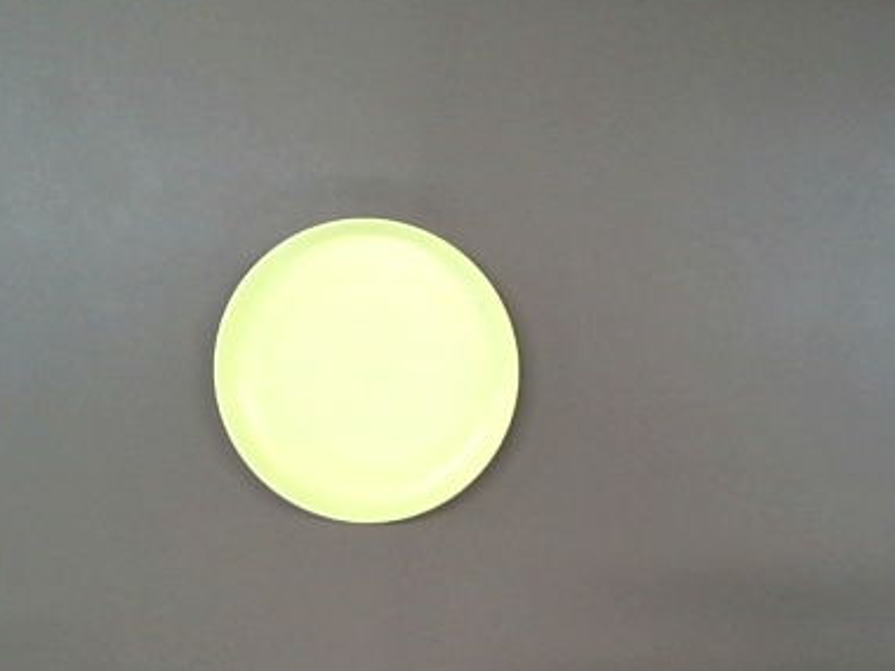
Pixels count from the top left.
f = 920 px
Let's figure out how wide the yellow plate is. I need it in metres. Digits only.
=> 0.186
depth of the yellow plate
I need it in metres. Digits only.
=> 0.566
